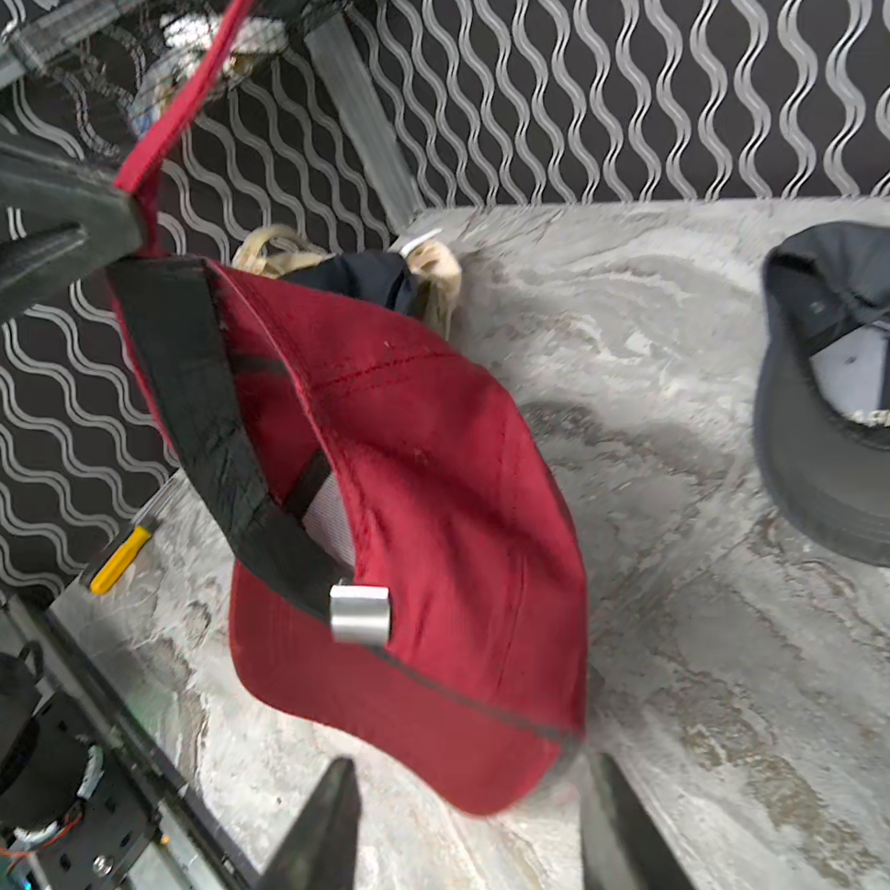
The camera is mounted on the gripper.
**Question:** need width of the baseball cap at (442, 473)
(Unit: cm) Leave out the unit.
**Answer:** 14.3

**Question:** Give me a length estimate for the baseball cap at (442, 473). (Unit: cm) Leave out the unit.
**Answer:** 25.5

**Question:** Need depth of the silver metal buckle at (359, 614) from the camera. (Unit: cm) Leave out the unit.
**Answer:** 23.7

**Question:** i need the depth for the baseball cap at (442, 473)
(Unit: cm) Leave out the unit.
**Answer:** 25.8

